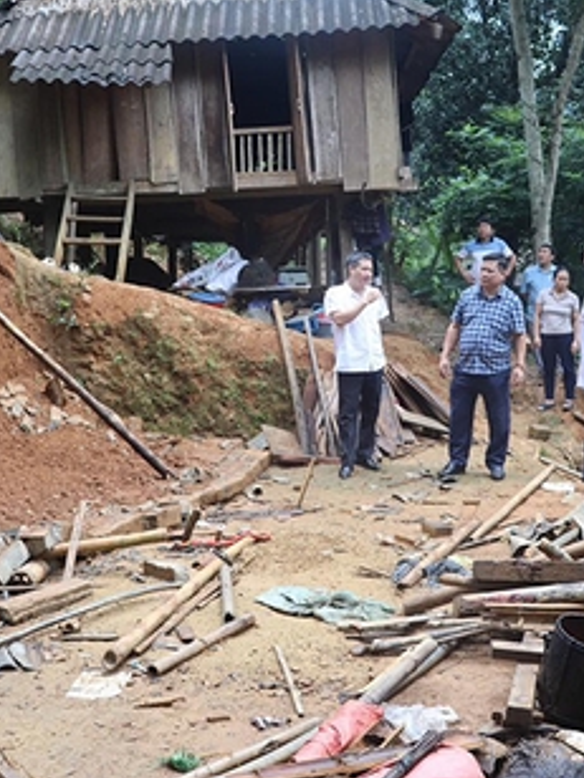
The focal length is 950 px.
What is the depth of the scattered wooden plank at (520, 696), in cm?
329.1
